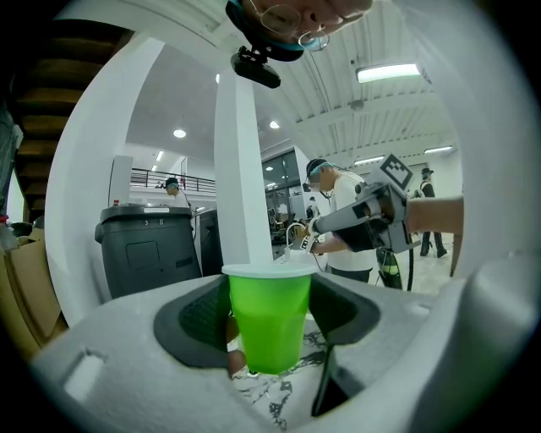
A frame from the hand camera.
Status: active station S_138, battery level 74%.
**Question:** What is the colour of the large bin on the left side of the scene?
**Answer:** The bin is dark grey.

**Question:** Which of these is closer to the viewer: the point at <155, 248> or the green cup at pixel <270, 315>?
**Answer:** green cup at pixel <270, 315>

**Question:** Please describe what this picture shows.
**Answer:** A gripper holds a bright green cup above a marbled surface in a white-walled indoor workspace, where several people wearing caps or headgear are present and a large dark bin stands to the left.

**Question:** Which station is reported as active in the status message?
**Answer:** S_138

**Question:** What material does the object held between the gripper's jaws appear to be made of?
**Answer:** Apparently plastic

